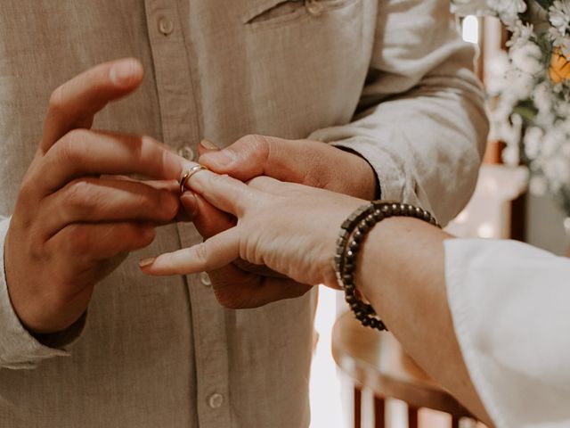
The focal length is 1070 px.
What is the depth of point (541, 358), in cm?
52.7
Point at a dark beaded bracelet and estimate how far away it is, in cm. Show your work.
Position in the image: (354, 244)
Edges: (348, 304), (384, 201)
Apparent size = sqrt((384 - 348)^2 + (304 - 201)^2) = 109 px
Physical size: about 6.3 cm
Distance = focal length * physical size / apparent size = 1070 * 6.3 / 109 = 61.8 cm
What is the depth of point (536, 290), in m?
0.54
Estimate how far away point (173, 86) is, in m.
0.73
